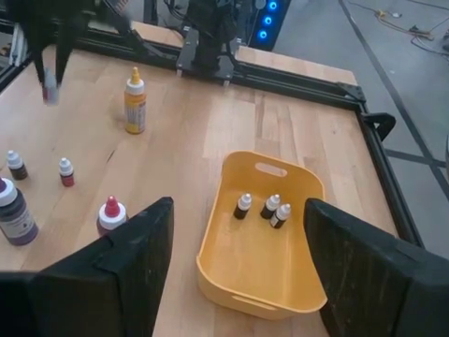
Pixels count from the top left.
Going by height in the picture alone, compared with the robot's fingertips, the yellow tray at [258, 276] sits lower.
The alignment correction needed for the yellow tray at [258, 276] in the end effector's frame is 5.7 cm to the right and 21.9 cm down.
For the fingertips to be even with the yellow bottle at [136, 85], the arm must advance 38.9 cm.
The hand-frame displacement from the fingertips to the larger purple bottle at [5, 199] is 21.8 cm to the left, 8.5 cm down and 18.1 cm forward.
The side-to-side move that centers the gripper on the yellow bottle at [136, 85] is 12.1 cm to the left.
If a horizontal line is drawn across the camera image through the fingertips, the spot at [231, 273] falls below it.
